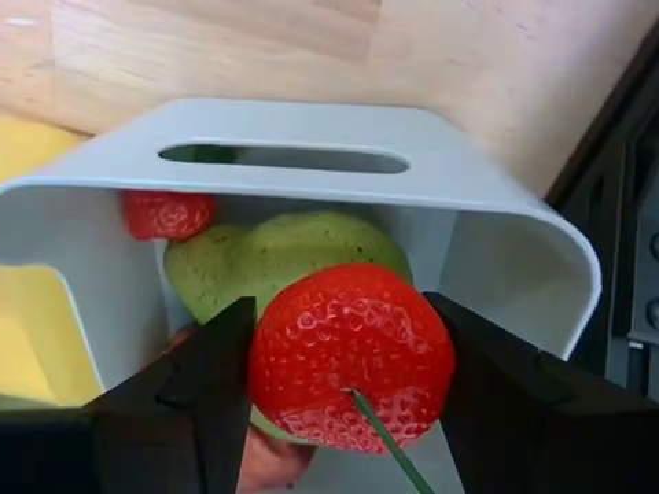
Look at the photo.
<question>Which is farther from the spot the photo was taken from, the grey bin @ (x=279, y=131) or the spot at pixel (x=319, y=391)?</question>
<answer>grey bin @ (x=279, y=131)</answer>
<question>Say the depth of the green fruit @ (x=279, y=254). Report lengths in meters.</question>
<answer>0.138</answer>
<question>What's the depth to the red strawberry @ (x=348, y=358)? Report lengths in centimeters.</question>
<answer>8.0</answer>
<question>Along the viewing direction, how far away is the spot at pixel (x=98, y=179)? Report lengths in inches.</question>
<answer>3.3</answer>
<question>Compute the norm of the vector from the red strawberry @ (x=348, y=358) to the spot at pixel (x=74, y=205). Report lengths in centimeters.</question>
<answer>9.8</answer>
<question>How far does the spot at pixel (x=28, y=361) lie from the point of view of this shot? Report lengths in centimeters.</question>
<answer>23.7</answer>
